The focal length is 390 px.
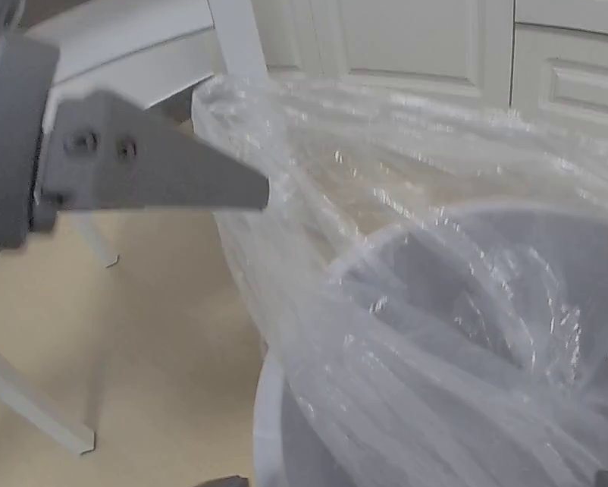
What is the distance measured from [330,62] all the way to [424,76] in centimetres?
21.5

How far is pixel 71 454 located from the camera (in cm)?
43.4

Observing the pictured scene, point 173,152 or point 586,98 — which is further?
point 586,98

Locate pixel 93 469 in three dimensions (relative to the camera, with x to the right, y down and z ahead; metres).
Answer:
(-0.261, 0.250, 0.409)

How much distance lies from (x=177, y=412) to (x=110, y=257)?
1.255ft

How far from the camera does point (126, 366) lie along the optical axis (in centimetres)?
52.0

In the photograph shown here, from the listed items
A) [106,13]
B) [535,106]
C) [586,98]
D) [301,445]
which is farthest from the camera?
[535,106]

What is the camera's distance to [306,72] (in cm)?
85.2

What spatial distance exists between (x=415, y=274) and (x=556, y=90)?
50.6 centimetres

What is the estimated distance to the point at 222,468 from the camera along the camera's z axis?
0.374m

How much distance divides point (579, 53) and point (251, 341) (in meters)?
0.603

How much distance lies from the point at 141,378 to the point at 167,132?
477 mm

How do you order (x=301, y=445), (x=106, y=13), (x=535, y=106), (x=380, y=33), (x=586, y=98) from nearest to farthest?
(x=301, y=445), (x=106, y=13), (x=586, y=98), (x=535, y=106), (x=380, y=33)

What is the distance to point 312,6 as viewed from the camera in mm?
726

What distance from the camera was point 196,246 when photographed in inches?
27.34

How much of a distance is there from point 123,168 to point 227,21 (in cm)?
19.1

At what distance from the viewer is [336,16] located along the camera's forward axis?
2.320 feet

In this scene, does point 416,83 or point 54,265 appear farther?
point 54,265

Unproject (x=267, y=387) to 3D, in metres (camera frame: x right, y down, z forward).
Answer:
(-0.016, 0.056, 0.152)

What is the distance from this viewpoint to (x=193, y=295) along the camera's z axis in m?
0.594

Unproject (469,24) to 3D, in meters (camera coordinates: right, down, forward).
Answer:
(0.239, -0.351, 0.541)

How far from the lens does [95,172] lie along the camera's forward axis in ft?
0.279

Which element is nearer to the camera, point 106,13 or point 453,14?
point 106,13
